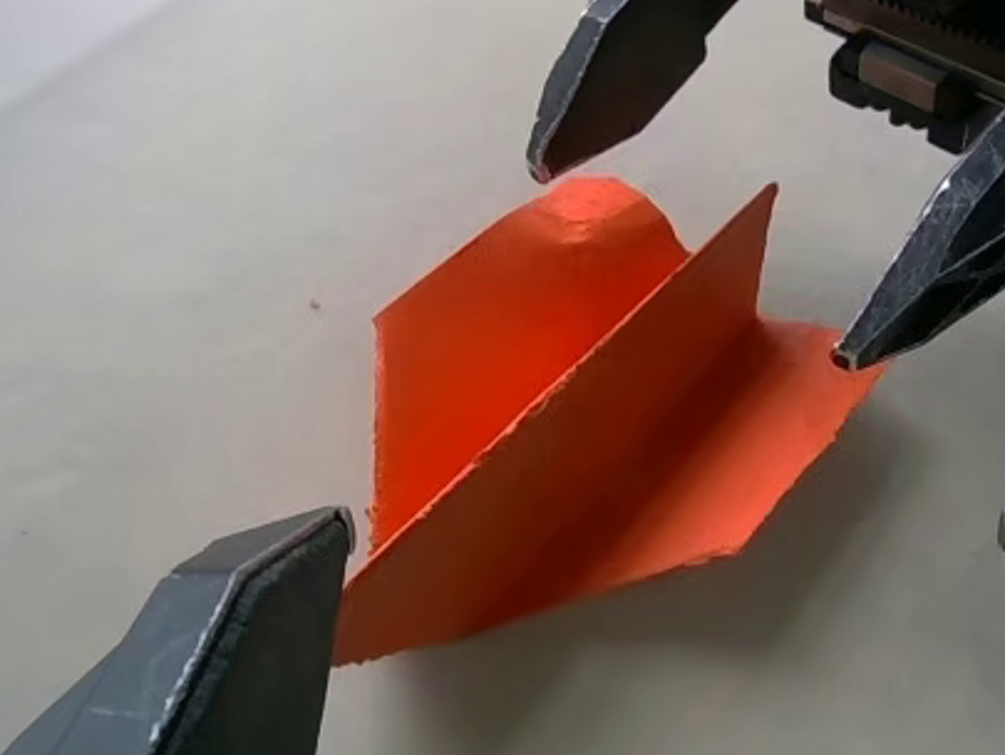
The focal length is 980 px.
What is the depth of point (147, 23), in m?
0.246
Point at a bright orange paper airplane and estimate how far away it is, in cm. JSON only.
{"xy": [596, 418], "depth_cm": 17.3}
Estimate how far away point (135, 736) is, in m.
0.062
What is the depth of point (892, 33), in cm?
18.1
